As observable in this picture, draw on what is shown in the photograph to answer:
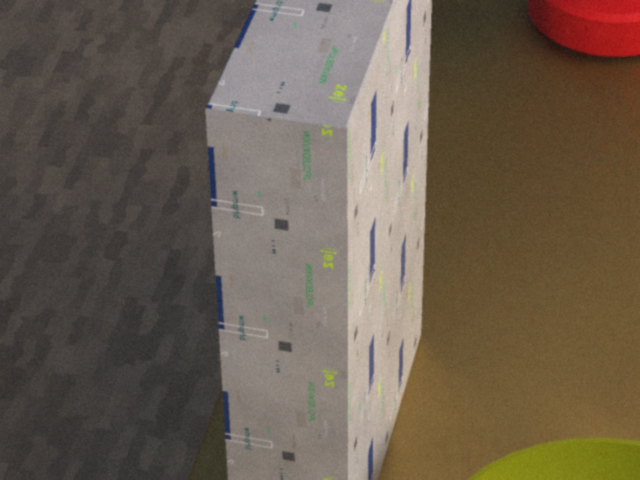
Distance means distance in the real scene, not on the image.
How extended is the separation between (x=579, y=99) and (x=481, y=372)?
25.8 cm

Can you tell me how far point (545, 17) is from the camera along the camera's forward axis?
1.346 m

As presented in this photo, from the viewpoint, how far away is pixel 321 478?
38.25 inches

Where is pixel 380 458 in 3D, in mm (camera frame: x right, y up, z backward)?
(32, -115, -1063)

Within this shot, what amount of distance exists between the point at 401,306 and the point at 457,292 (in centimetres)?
12.5

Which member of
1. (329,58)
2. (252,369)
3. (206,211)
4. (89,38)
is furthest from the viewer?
(89,38)

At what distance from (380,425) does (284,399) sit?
11.6 centimetres

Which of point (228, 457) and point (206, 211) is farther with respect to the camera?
point (206, 211)

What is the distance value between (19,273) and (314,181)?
5.785ft

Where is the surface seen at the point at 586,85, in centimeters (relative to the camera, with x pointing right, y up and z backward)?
(17.4, 10.1, -131.9)

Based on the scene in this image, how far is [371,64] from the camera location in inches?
33.74

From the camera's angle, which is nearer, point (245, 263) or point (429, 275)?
point (245, 263)

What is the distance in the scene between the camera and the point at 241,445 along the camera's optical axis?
3.182 feet

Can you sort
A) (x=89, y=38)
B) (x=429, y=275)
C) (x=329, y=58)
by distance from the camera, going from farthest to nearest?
(x=89, y=38)
(x=429, y=275)
(x=329, y=58)

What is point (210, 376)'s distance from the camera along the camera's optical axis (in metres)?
2.428

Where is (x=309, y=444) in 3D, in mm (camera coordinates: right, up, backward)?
(-5, -97, -957)

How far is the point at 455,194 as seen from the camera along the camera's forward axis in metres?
1.239

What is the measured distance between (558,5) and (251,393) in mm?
486

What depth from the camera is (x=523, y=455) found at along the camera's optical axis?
99.2 centimetres

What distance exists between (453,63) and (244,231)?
0.491 m

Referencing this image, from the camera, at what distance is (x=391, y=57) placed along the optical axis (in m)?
0.904

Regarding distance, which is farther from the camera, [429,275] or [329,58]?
[429,275]

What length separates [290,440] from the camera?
95.9 centimetres
